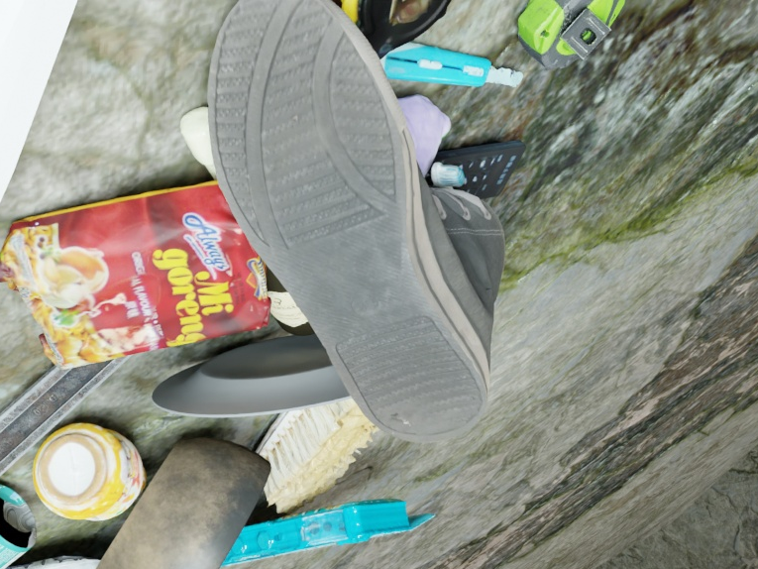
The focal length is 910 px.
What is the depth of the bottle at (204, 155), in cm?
51.9
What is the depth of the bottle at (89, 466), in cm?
62.5
